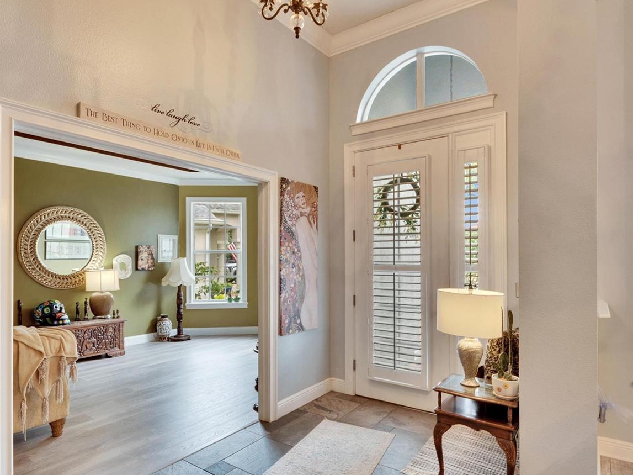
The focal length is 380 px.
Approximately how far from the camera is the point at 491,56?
3210 mm

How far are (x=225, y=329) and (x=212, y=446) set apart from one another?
4.29 meters

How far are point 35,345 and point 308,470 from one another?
2.07 m

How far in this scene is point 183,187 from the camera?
706 centimetres

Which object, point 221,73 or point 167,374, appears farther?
point 167,374

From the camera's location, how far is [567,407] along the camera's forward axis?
197 cm

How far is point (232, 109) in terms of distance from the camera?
9.63ft

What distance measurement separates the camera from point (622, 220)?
8.89 ft

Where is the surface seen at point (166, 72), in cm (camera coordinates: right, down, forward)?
(-98, -107, 247)

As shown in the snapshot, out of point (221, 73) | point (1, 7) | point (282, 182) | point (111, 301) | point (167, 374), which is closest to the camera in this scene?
point (1, 7)

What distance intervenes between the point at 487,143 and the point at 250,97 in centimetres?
195

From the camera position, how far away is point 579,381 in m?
1.95

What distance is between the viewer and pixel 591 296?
195 centimetres

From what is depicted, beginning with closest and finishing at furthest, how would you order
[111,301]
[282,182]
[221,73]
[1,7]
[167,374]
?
[1,7] → [221,73] → [282,182] → [167,374] → [111,301]

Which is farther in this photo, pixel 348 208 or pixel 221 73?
pixel 348 208

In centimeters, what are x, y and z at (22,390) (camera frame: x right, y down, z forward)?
(-207, 108, 254)

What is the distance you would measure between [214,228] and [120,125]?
16.8 ft

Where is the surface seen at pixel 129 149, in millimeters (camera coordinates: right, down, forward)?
(-1132, -524, 2268)

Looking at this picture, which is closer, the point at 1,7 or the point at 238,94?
the point at 1,7

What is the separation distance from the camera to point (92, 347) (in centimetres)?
517

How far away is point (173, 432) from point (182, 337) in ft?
12.2

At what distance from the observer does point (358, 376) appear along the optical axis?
148 inches

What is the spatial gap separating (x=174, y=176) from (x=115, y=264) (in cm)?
186
